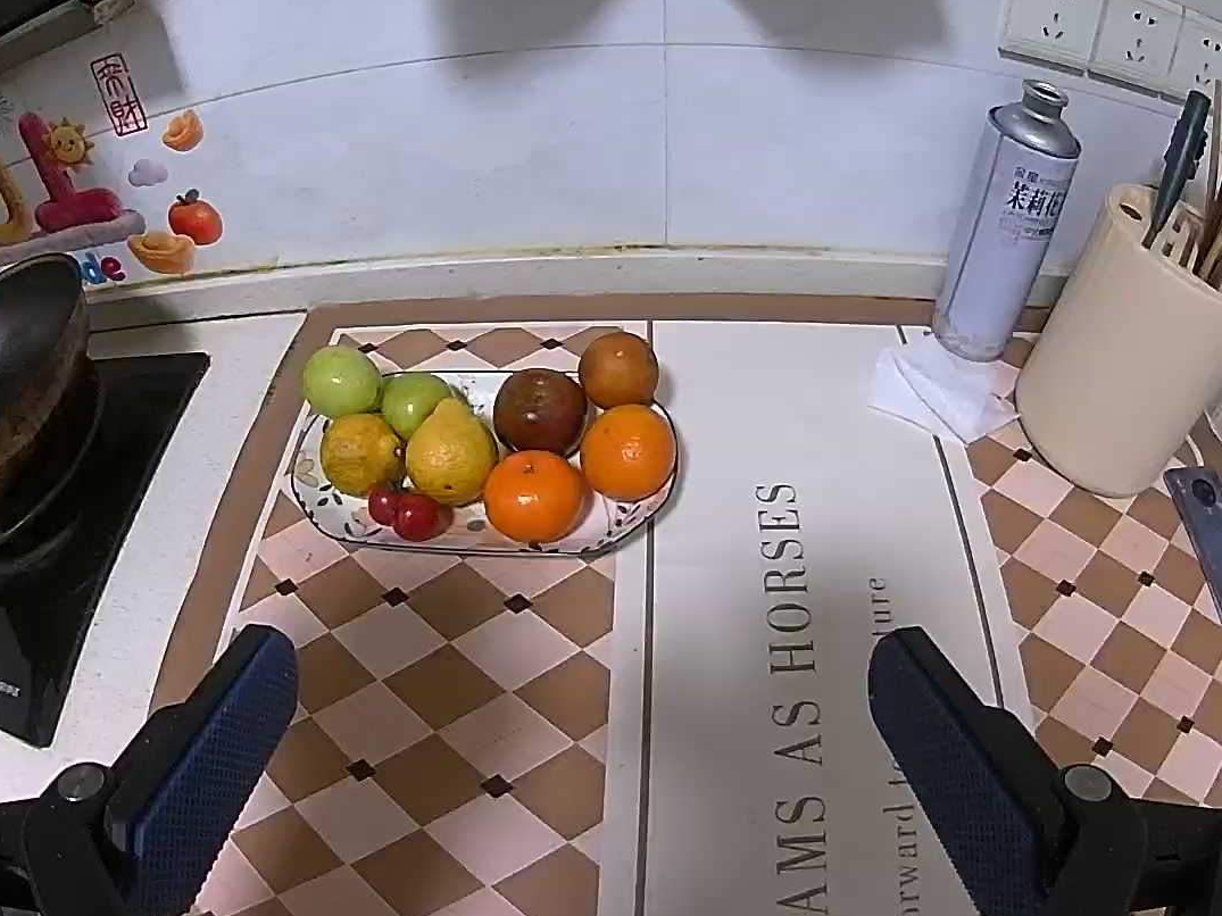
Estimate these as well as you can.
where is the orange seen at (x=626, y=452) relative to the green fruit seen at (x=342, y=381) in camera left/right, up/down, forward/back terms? 19.9 cm right / 5.0 cm down / 4.6 cm back
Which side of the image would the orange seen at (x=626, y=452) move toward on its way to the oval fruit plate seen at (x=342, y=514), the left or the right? left
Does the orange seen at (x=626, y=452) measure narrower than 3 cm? no
